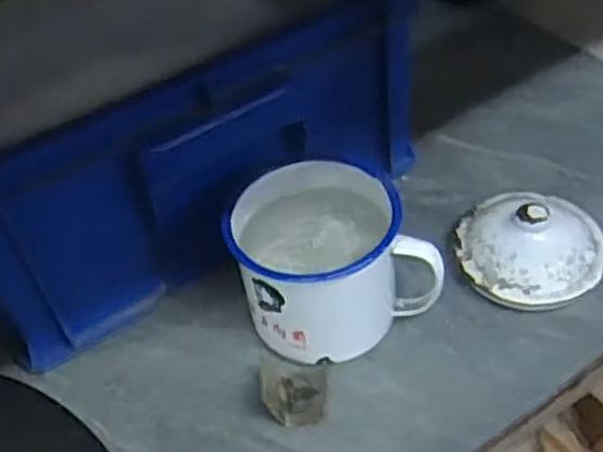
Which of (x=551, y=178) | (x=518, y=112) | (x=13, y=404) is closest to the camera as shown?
(x=13, y=404)

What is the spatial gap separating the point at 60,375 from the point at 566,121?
1.482ft

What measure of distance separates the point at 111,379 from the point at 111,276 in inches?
2.69

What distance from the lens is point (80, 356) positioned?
0.528 meters

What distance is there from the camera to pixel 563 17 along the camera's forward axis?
0.815m

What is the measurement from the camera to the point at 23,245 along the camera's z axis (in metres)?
0.457

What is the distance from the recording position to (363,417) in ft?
1.565

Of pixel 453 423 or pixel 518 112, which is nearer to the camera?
pixel 453 423

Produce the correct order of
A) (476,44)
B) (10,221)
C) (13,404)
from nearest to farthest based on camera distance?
(13,404)
(10,221)
(476,44)

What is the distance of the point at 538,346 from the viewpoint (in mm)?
502

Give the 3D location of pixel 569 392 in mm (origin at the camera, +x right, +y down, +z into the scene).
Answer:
(171, 106, 491)

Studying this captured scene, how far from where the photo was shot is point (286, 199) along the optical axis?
1.662 ft

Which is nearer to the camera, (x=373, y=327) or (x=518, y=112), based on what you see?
(x=373, y=327)

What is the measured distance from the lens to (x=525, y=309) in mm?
515

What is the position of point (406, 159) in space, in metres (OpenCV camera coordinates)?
(0.086, -0.054, 0.630)

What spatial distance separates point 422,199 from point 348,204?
0.395ft

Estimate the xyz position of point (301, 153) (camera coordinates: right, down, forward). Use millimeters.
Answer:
(0, -49, 528)

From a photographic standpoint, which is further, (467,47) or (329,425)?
(467,47)

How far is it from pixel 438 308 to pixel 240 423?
15.4 centimetres

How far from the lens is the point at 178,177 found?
49.1cm

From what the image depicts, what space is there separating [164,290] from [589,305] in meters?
0.293

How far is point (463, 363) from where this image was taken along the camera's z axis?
1.634ft

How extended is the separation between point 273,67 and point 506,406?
0.257 meters
